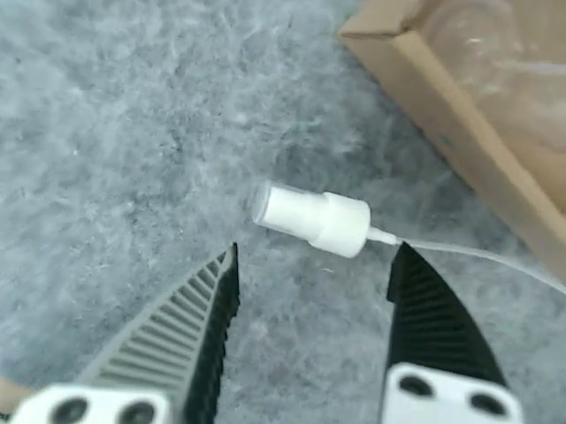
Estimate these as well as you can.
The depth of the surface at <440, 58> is 14.2 centimetres.
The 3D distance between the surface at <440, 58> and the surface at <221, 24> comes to 7.8 centimetres.
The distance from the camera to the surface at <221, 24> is 13.7 centimetres.
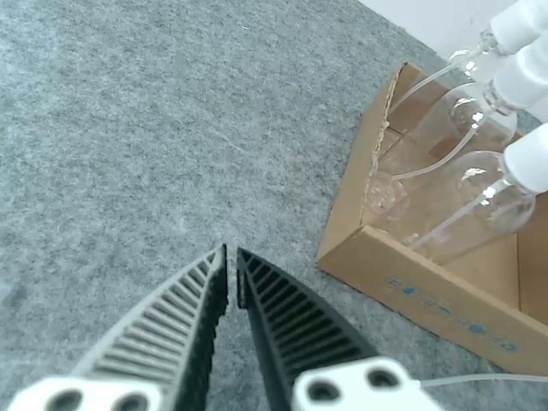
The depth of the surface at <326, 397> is 7.2 centimetres.
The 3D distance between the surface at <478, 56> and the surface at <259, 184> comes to 13.8 centimetres.
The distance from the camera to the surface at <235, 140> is 22.6 centimetres.
